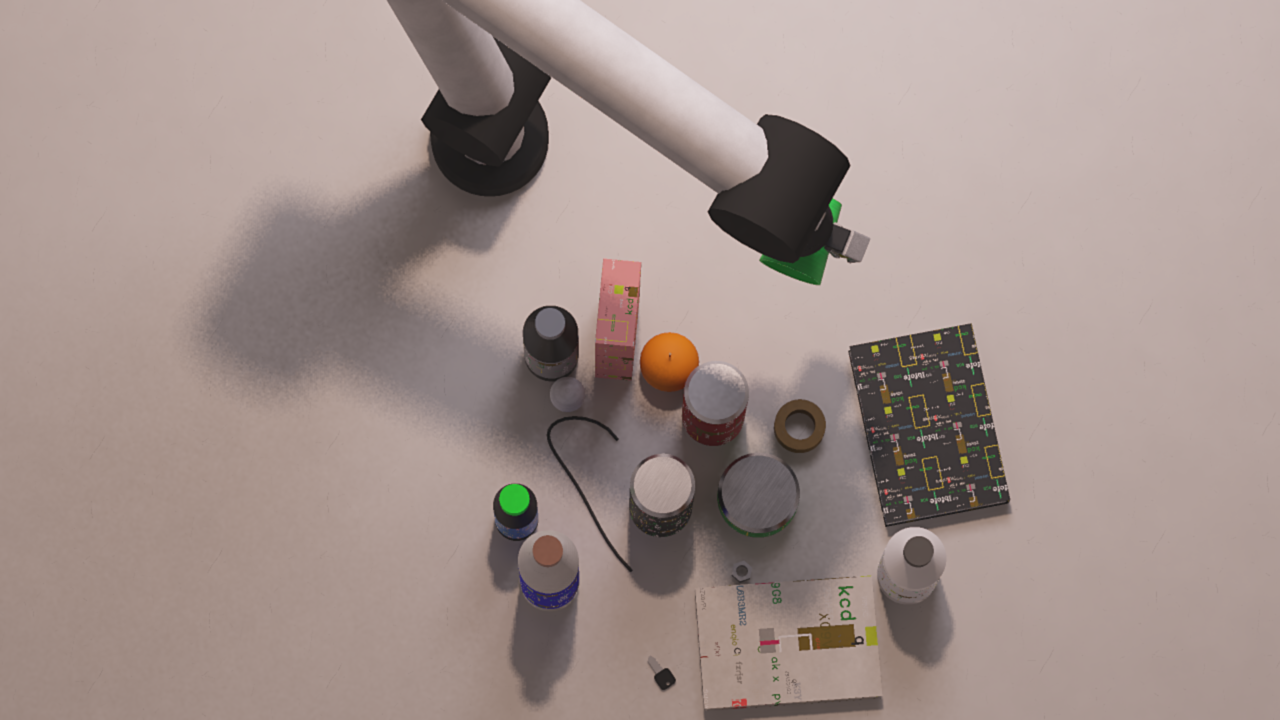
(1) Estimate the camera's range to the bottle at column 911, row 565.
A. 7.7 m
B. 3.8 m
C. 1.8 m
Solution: B. 3.8 m
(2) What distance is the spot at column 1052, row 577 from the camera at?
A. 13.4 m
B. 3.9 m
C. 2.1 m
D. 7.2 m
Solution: B. 3.9 m
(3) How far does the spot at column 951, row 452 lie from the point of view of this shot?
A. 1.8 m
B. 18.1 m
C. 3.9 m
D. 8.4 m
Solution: C. 3.9 m
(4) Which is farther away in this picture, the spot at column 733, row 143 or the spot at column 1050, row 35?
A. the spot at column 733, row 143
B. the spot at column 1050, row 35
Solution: B. the spot at column 1050, row 35
